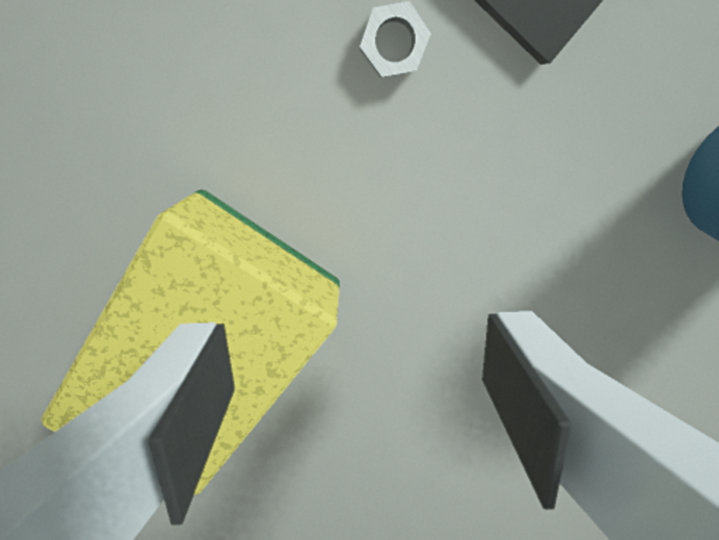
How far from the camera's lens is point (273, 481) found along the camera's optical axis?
0.714ft

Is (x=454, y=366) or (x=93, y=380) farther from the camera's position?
(x=454, y=366)

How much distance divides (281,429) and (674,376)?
18.4 cm

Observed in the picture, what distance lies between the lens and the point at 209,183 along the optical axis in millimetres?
159

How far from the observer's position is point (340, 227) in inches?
6.55

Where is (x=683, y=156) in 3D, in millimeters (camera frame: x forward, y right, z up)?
(157, 119, 42)

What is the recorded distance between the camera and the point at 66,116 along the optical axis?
0.150m

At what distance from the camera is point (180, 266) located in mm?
133

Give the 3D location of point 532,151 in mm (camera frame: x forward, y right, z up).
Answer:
(156, 63, 43)

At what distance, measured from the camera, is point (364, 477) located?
217 mm

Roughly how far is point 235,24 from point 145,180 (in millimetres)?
64

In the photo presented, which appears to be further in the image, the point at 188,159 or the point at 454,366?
the point at 454,366

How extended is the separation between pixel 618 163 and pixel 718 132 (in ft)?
0.107

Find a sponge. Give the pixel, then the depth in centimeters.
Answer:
(208, 284), 13.6 centimeters

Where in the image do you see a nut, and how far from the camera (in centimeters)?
[414,30], 13.2 centimeters

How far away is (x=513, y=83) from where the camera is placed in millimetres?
147

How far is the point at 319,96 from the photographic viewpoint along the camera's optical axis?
0.148 metres

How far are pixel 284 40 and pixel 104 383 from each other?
5.24 inches

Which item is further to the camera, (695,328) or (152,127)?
(695,328)
